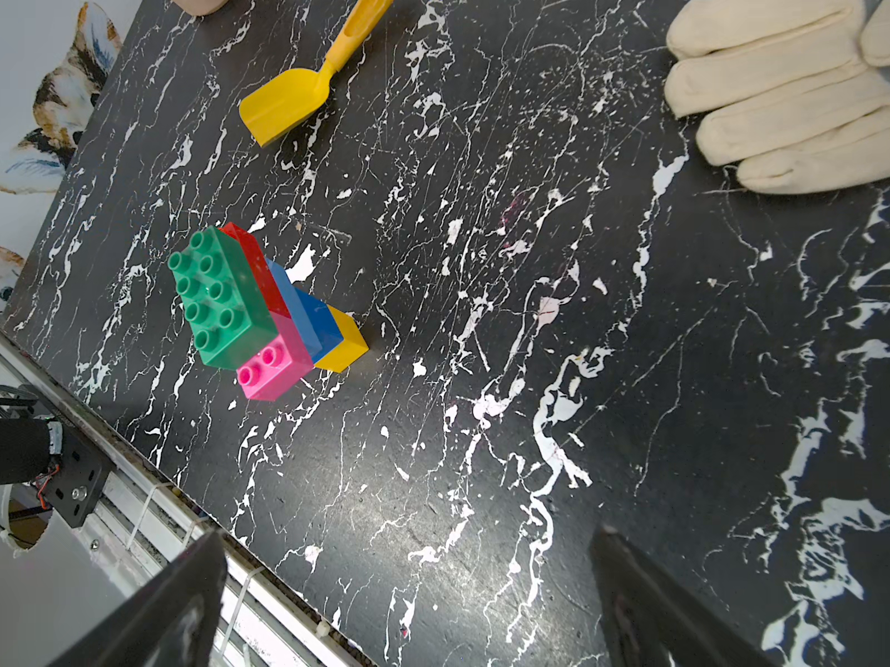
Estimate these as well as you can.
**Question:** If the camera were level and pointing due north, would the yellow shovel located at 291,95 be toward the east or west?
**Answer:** west

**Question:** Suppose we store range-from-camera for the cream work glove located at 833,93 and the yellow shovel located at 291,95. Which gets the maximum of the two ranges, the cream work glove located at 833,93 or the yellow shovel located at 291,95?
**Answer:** the yellow shovel

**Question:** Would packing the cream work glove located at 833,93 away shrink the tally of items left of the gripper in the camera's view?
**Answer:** no

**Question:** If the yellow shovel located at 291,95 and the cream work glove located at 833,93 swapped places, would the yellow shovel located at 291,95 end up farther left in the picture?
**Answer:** no

